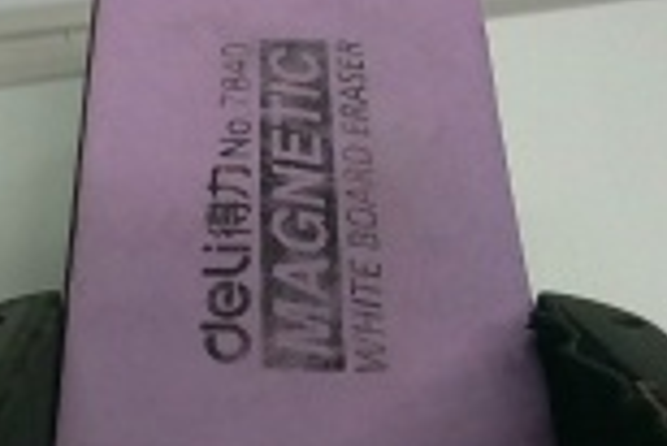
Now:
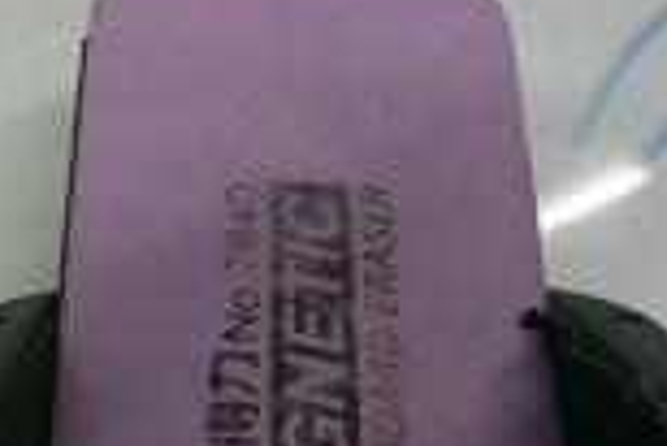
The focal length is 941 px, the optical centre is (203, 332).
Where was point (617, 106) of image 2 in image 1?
out of view
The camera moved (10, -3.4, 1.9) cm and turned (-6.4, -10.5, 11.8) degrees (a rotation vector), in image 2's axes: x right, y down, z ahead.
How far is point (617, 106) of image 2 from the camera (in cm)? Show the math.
Match in image 1: out of view, so can't triangulate
Depth by eye: about 13.7 cm
